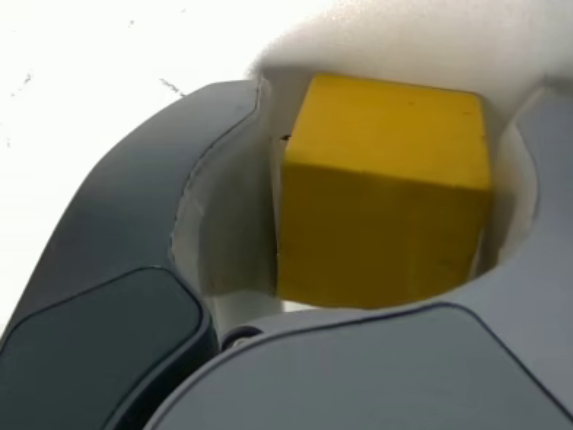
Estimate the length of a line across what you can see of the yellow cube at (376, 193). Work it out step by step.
Physical span ~ 4.1 cm
Edges: (280, 187), (492, 201)
Span in the image = sqrt((492 - 280)**2 + (201 - 187)**2) = 212 px
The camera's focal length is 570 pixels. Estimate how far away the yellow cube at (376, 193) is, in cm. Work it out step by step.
Distance = focal length * physical span / span in the image = 570 * 4.1 / 212 = 11.0 cm
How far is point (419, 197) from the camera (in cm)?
10.9
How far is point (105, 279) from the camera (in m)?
0.07
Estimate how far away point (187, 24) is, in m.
0.15
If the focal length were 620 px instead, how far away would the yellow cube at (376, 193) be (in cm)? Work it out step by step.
Distance = focal length * physical span / span in the image = 620 * 4.1 / 212 = 12.0 cm
